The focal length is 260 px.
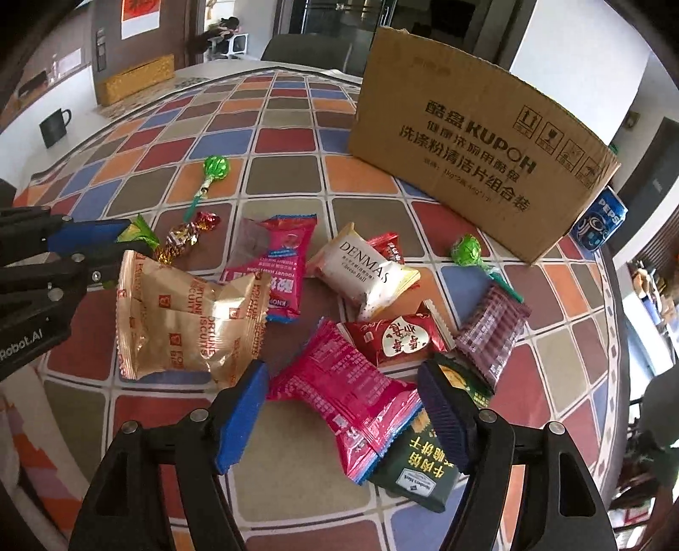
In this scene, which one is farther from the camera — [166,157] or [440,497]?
[166,157]

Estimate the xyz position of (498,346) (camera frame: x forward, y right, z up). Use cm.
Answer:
(15.1, 10.4, -3.7)

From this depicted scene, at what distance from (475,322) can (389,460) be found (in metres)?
0.10

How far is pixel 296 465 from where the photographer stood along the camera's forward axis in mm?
108

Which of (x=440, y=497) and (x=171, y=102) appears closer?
(x=440, y=497)

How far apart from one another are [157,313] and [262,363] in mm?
53

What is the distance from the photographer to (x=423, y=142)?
0.20 metres

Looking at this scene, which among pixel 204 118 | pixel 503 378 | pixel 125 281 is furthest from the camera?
pixel 204 118

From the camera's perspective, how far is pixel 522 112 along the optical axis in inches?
4.94

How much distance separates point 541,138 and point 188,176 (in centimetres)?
31.2

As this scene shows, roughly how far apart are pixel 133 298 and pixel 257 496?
111mm

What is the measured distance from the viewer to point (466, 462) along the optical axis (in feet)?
0.19

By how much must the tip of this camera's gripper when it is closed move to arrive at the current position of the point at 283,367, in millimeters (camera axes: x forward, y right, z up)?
(5, -33, -4)

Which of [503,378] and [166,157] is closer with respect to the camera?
[503,378]

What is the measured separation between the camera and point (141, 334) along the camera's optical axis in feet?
0.30

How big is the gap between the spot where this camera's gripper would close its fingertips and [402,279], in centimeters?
5.8

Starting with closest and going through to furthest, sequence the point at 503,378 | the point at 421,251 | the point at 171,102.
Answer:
the point at 503,378
the point at 421,251
the point at 171,102

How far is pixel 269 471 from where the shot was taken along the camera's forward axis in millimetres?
104

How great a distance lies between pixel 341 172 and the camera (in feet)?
0.78

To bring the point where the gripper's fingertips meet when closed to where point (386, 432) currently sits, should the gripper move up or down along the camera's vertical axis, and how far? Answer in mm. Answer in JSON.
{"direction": "down", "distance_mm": 27}

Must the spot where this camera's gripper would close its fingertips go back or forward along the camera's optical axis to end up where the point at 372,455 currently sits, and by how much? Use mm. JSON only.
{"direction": "back", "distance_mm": 30}

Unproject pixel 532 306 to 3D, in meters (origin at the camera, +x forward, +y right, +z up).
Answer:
(0.191, 0.170, -0.013)

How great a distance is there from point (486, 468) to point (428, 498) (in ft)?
0.25

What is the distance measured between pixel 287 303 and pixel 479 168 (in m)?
0.19

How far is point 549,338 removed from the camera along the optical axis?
0.577 ft

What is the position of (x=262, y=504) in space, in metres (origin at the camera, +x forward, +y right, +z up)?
(0.092, -0.040, -0.104)

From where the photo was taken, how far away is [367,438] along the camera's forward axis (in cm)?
10.1
